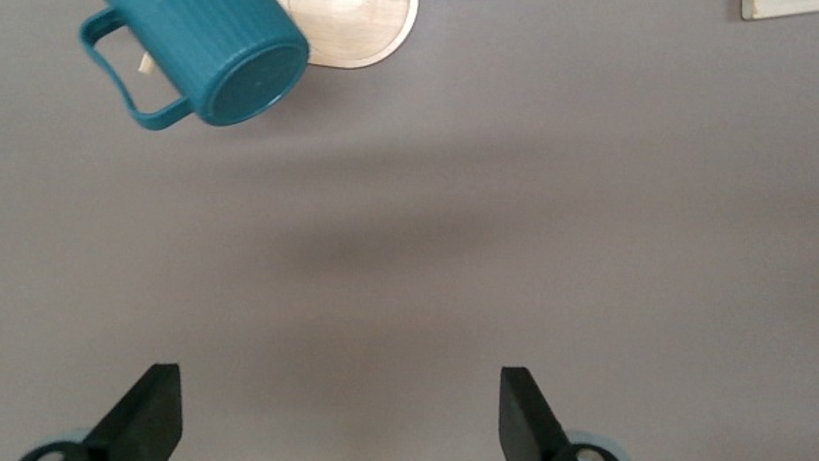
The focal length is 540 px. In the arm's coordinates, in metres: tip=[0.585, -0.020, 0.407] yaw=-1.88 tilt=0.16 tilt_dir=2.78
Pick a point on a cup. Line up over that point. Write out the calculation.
Cup: at (204, 18)
Going straight down, the gripper lands at: (369, 134)
Offset right in the image ≈ -0.077 m
Offset up in the image ≈ 0.111 m
Image right, in the arm's axes = (cos(yaw), sin(yaw)) = (cos(-1.88), sin(-1.88)) = (-0.304, -0.953)
Image up, in the arm's axes = (-sin(yaw), cos(yaw)) = (0.953, -0.304)
Move = offset right * image right + offset up * image up = -0.077 * (-0.304, -0.953) + 0.111 * (0.953, -0.304) = (0.129, 0.040) m
Target = tip + move = (0.585, -0.020) + (0.129, 0.040) = (0.714, 0.020) m
Length of the move = sqrt(0.129^2 + 0.040^2) = 0.135 m
Lined up before moving (within 0.02 m)? 0.135 >= 0.02, so no
